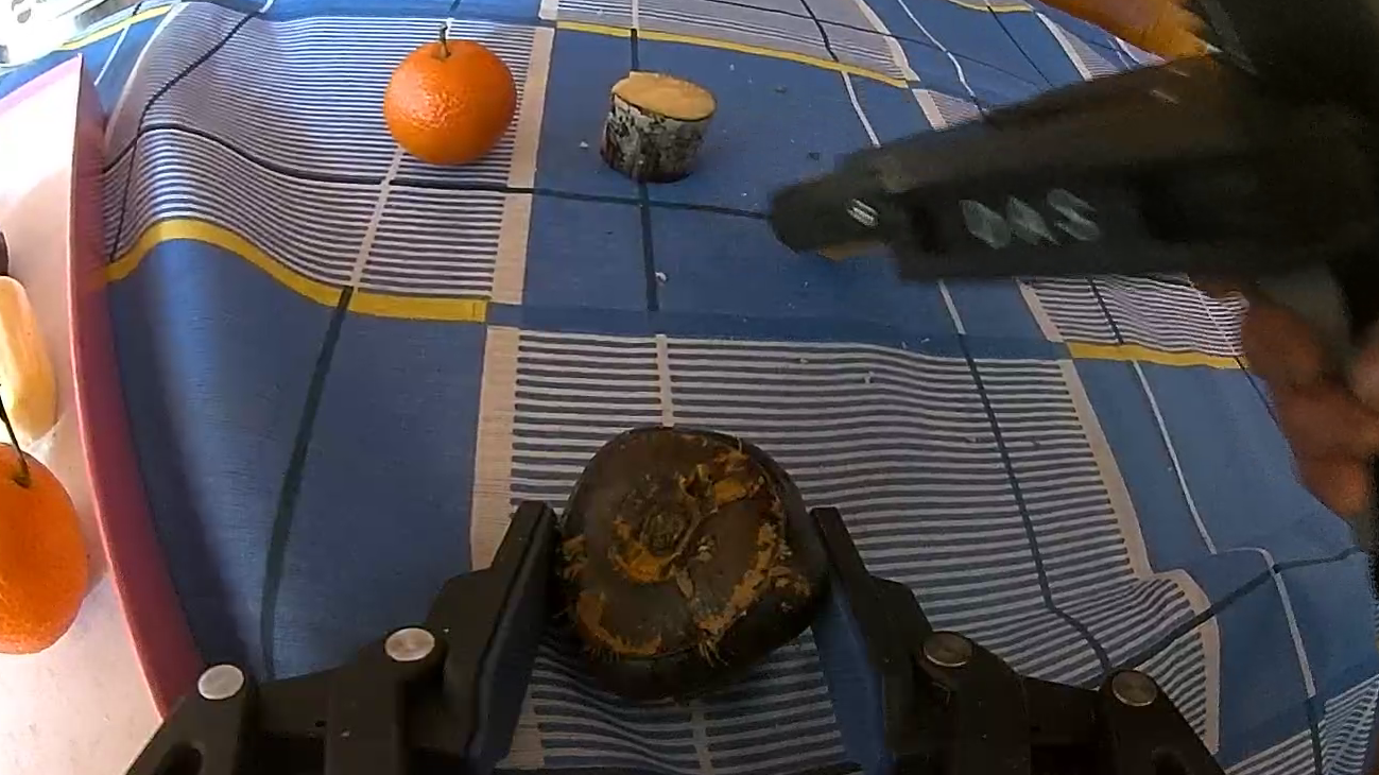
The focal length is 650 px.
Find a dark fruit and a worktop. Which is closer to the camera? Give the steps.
Dark fruit: at (687, 556), depth ≈ 9.5 cm
Worktop: at (894, 461), depth ≈ 15.4 cm
Comparison: 9.5 < 15.4
Closer to the camera: dark fruit
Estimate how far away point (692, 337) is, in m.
0.165
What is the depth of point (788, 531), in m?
0.098
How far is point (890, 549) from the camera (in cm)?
13.9
